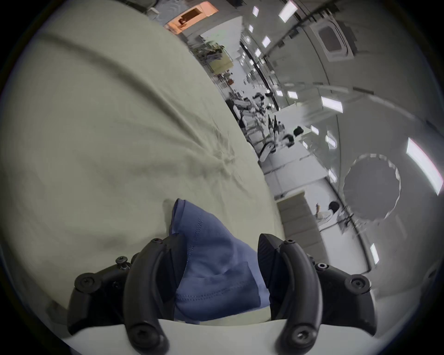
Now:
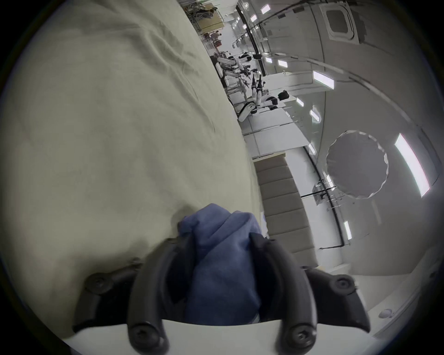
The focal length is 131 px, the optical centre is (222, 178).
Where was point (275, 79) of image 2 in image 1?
[288, 113]
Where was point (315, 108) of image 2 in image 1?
[329, 133]
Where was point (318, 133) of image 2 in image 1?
[337, 158]
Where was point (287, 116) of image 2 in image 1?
[305, 148]
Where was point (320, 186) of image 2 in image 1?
[344, 214]
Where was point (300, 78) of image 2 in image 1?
[311, 107]
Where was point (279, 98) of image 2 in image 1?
[295, 134]
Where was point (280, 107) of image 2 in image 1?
[297, 141]
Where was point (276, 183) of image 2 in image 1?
[297, 220]
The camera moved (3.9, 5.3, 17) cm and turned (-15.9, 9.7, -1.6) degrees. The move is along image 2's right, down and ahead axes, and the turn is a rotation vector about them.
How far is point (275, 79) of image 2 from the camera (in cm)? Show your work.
Same point in image 1: (288, 113)
Lens distortion: too large to triangulate
Depth ≈ 449.1 cm
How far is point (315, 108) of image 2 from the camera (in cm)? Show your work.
Same point in image 1: (329, 133)
Lens distortion: too large to triangulate
Depth ≈ 599.8 cm
